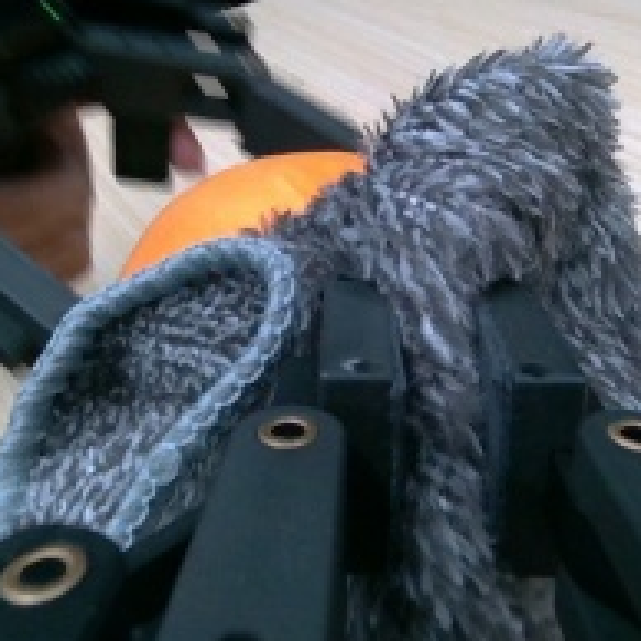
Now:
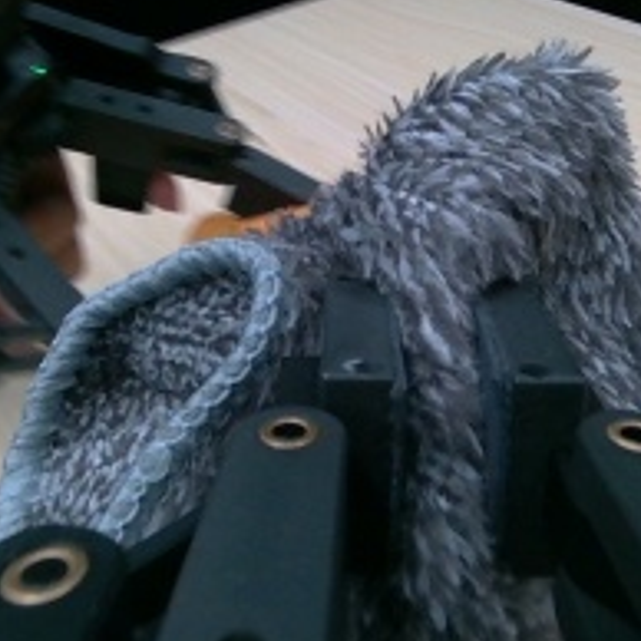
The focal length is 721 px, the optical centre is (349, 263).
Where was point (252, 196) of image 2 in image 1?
moved
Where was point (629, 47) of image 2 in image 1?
out of view
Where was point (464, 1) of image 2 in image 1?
out of view
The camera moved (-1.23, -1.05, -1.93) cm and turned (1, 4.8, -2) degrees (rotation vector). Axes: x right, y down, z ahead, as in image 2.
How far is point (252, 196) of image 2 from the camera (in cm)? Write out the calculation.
Match in image 1: it moved, so can't triangulate
Depth by eye ~ 20.3 cm
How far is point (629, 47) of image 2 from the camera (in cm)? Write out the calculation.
Match in image 1: out of view, so can't triangulate
Depth by eye ~ 55.5 cm
